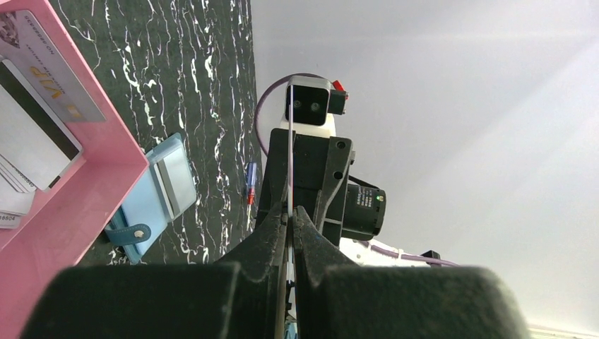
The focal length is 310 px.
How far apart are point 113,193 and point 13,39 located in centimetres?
12.4

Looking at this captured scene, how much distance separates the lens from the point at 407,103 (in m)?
0.724

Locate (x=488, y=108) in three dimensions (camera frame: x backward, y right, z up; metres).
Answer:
(-0.677, 0.435, 0.143)

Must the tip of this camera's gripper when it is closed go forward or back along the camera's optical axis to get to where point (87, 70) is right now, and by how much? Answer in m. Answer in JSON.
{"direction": "forward", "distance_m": 0.064}

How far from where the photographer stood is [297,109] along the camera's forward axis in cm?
30.2

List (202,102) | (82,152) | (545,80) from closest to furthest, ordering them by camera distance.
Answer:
(82,152), (202,102), (545,80)

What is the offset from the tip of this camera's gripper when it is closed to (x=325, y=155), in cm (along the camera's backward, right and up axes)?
(-12.5, 3.1, 3.3)

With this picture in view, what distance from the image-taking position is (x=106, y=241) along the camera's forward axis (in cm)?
32.8

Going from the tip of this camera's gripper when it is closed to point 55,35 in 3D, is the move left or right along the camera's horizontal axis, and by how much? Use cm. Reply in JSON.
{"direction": "left", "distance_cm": 15.4}

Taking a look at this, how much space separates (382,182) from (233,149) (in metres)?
0.403

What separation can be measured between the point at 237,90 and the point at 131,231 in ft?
1.358

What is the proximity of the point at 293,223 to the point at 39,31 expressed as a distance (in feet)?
0.710

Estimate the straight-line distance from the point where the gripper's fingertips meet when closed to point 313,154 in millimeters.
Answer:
134

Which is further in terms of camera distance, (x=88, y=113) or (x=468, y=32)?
(x=468, y=32)

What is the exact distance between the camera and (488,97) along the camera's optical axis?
2.198 feet

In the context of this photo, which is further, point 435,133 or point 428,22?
point 435,133

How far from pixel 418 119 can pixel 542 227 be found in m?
0.409

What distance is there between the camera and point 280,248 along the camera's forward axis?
91mm

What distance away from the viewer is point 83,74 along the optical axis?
0.216 metres

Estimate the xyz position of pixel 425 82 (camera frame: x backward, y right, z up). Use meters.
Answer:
(-0.698, 0.302, 0.207)

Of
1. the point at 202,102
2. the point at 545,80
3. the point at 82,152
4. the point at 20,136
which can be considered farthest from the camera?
the point at 545,80

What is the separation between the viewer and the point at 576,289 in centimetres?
78.5

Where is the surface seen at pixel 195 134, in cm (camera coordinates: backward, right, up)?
(-49.6, -16.1, 6.2)

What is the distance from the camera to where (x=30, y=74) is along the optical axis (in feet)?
0.733

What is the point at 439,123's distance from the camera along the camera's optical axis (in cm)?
71.9

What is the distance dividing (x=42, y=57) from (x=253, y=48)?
599mm

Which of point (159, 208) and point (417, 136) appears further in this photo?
point (417, 136)
